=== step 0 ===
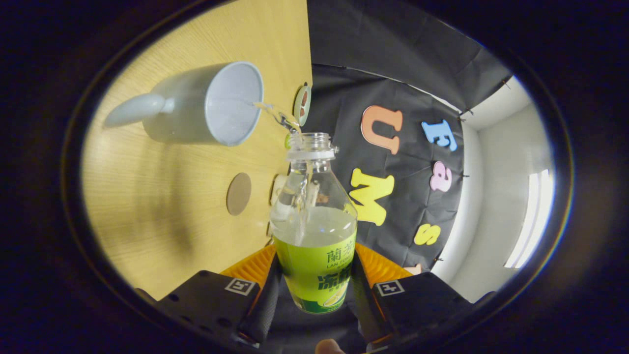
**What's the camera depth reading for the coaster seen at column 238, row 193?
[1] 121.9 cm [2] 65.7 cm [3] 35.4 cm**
[3] 35.4 cm

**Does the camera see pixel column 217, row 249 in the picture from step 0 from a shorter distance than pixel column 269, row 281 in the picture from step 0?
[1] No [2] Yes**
[1] No

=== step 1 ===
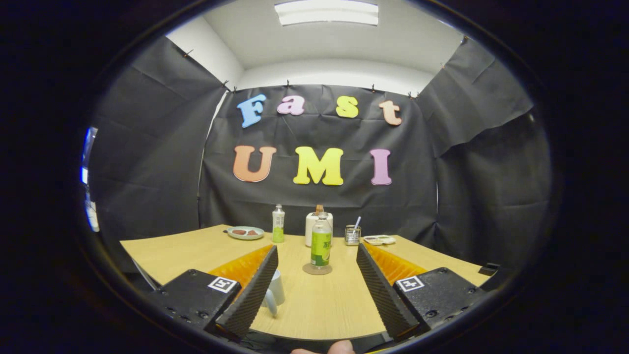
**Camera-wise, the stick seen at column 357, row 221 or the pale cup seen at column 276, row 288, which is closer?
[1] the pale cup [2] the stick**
[1] the pale cup

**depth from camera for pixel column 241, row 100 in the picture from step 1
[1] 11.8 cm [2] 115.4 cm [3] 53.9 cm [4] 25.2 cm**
[2] 115.4 cm

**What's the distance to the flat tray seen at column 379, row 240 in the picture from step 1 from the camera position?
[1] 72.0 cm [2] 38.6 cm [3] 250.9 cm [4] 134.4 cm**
[1] 72.0 cm

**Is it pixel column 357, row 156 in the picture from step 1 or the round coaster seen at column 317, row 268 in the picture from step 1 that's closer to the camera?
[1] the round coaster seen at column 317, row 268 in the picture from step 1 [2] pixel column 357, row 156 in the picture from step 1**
[1] the round coaster seen at column 317, row 268 in the picture from step 1

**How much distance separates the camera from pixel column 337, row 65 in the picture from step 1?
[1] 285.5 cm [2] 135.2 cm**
[2] 135.2 cm

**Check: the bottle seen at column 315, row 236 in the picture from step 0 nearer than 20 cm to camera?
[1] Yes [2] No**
[1] Yes

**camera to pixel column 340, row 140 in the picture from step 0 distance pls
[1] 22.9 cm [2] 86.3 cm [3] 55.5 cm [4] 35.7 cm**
[2] 86.3 cm

